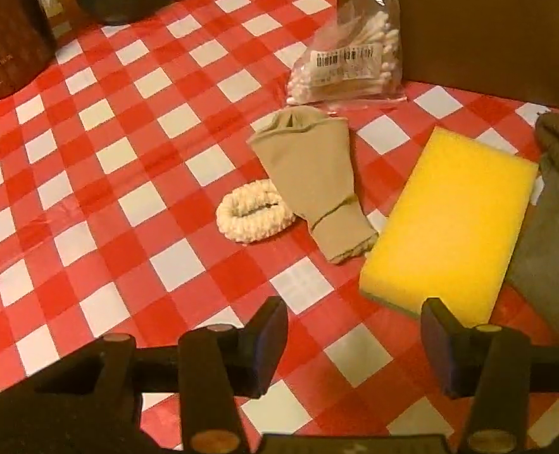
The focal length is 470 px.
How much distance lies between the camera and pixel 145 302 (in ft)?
0.896

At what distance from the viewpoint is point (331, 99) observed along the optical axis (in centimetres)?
32.6

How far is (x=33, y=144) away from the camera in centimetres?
35.2

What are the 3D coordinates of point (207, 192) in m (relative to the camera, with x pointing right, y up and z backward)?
(-0.047, 0.022, -0.309)

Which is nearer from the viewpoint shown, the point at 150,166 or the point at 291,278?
the point at 291,278

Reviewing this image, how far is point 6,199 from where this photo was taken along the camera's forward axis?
0.324m

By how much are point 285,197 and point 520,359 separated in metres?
0.206

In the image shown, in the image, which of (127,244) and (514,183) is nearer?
(514,183)

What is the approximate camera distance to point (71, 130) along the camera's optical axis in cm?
35.4

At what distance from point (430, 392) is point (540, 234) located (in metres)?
0.108

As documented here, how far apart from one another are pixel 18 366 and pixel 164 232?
13.2 centimetres

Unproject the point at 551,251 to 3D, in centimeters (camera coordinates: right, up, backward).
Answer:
(14.8, -1.5, -23.0)

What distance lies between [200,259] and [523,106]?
0.843 ft

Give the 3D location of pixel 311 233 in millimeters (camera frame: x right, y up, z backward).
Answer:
(19, -4, -274)

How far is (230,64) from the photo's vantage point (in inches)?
14.53

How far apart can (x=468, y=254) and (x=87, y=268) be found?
0.229 metres

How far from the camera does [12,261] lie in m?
0.296

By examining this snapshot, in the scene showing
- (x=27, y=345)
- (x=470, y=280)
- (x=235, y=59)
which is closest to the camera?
(x=470, y=280)

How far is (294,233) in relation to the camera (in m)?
0.288

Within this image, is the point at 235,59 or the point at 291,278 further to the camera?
the point at 235,59

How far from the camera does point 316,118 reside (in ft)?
0.985

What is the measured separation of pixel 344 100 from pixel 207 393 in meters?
0.283

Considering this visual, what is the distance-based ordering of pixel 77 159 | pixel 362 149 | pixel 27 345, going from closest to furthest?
1. pixel 27 345
2. pixel 362 149
3. pixel 77 159
